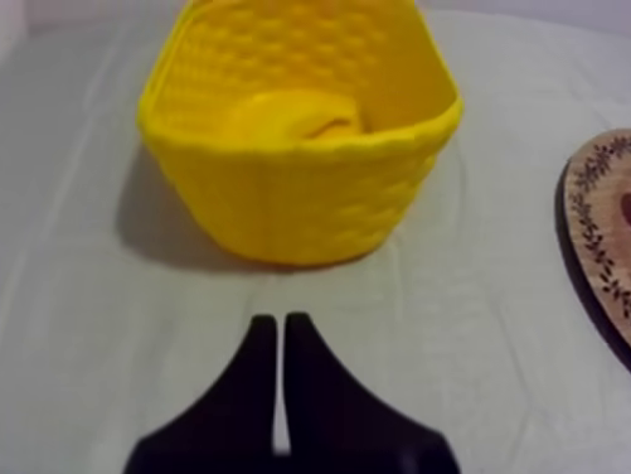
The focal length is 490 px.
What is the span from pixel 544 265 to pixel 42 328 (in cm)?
37.1

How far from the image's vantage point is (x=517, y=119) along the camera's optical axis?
1.517 ft

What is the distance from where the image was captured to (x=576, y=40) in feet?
1.981

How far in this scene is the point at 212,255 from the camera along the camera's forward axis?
35.0cm

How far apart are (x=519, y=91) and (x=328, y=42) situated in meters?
0.232

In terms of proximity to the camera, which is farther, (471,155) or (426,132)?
(471,155)

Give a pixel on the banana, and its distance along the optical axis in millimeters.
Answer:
(290,119), 439 millimeters

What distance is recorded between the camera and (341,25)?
16.51 inches

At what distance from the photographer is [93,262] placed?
0.347m

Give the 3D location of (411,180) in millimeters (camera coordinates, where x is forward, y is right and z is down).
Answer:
(289, 58, -34)

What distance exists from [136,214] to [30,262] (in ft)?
0.325

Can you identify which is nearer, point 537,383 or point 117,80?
point 537,383

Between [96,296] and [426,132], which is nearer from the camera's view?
[426,132]

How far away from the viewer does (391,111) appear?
0.412m

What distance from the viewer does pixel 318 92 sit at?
1.507 ft

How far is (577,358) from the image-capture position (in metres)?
0.281

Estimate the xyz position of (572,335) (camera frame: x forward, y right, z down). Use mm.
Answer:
(293, 176, 66)

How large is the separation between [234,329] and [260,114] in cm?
22.0
